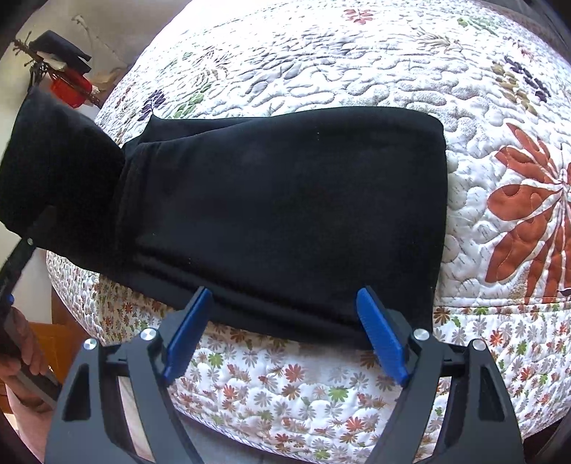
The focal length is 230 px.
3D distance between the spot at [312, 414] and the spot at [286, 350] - 5.5 cm
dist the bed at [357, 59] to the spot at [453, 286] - 23.3 cm
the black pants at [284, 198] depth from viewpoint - 14.0 cm
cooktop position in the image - Cooktop not found
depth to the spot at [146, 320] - 18.9 cm
